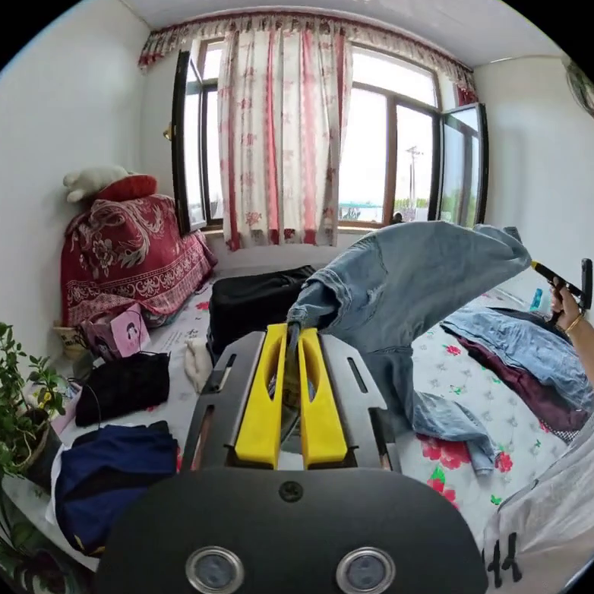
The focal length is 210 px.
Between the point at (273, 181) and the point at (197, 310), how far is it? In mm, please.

1209 millimetres

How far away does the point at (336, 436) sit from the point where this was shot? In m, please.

0.061 metres

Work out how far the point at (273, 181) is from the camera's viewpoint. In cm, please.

167.1 centimetres

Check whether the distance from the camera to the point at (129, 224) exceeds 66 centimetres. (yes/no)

yes

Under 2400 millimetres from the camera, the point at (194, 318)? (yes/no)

yes

